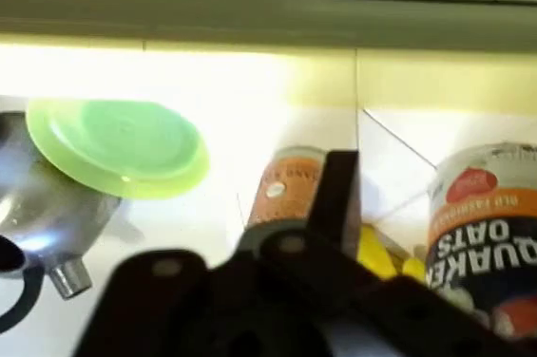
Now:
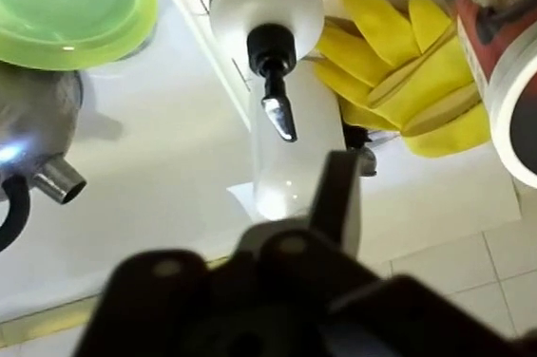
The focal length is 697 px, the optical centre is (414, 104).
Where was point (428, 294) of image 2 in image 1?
on the gripper
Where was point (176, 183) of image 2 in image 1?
hidden
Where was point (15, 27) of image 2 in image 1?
[86, 149]
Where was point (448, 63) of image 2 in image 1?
hidden
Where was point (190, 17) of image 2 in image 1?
[227, 212]
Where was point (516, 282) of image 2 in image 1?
out of view
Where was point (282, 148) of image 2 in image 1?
hidden
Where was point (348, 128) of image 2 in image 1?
hidden
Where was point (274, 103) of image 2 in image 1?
out of view
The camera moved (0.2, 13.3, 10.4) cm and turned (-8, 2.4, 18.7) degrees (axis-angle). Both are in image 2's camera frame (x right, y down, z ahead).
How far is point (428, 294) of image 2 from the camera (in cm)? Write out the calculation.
Same point in image 1: it moves with the camera, so can't triangulate
Estimated depth ≈ 9.4 cm
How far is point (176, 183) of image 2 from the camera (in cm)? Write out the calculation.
Same point in image 1: hidden, so can't triangulate
Estimated depth ≈ 87.6 cm
